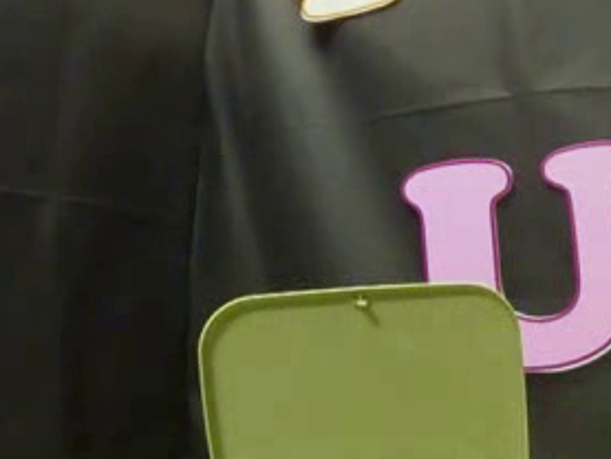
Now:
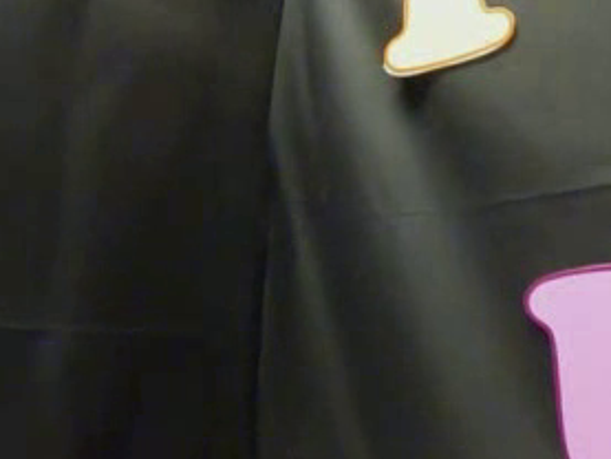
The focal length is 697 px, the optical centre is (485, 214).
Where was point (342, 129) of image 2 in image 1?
[265, 59]
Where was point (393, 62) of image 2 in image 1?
[308, 11]
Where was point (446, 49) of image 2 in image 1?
[349, 2]
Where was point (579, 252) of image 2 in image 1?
[440, 151]
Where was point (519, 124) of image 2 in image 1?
[401, 58]
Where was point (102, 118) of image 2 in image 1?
[91, 43]
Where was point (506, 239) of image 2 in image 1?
[387, 143]
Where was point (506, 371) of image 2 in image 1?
[384, 241]
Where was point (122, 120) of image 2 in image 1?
[104, 46]
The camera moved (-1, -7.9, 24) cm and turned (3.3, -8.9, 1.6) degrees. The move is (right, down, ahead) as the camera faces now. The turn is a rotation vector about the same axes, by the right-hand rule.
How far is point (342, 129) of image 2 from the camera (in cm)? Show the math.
Same point in image 1: (265, 59)
Lens distortion: too large to triangulate
Depth by eye ≈ 79.4 cm
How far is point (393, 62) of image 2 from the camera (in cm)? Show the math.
Same point in image 1: (308, 11)
Lens distortion: too large to triangulate
Depth by eye ≈ 78.2 cm
